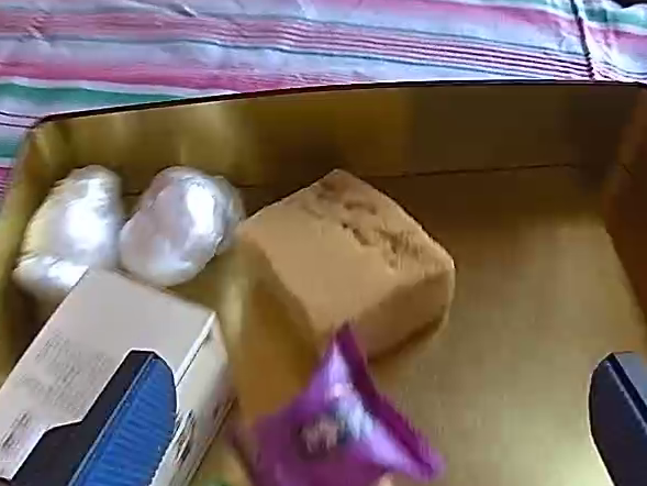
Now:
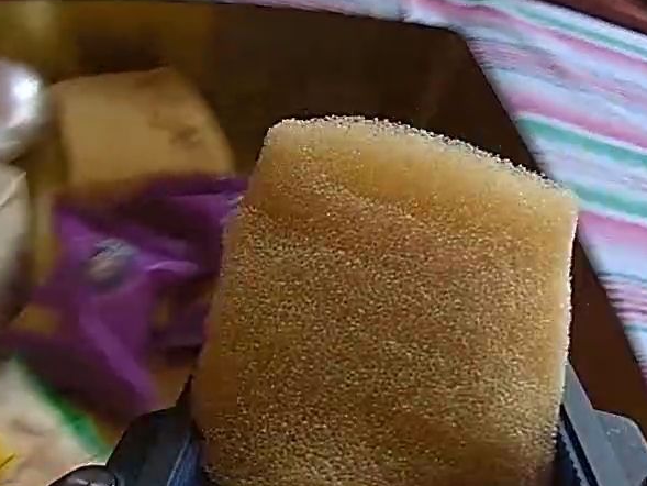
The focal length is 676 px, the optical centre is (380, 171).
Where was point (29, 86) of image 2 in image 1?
[209, 193]
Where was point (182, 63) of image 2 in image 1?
[367, 147]
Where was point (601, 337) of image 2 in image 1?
out of view
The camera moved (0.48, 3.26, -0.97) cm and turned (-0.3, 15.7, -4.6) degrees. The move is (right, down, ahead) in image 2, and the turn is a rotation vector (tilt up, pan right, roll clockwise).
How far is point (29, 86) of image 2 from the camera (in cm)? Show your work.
In image 1: (209, 193)
Lens distortion: too large to triangulate
Depth by eye ≈ 22.8 cm
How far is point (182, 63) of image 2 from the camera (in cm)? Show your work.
In image 1: (367, 147)
Lens distortion: too large to triangulate
Depth by eye ≈ 28.9 cm
